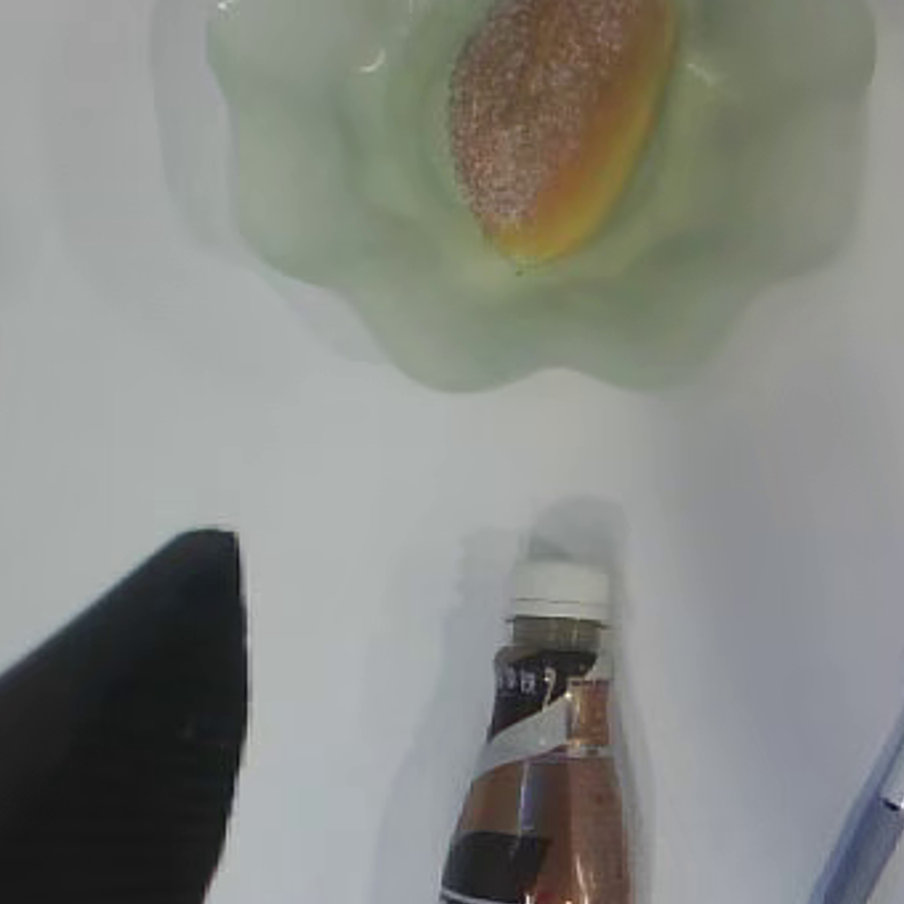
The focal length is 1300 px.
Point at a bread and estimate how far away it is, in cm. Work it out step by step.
Location: (559, 78)
Endpoints: (452, 73), (648, 132)
Apparent size = √((648 − 452)² + (132 − 73)²) = 205 px
Physical size ≈ 6.8 cm
Depth = focal length × physical size ÷ apparent size = 1300 × 6.8 ÷ 205 = 43.1 cm
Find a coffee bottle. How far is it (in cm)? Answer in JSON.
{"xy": [541, 865], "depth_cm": 37.4}
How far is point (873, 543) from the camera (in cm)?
45.3
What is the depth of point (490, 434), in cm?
45.5
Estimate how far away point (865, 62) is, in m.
0.440
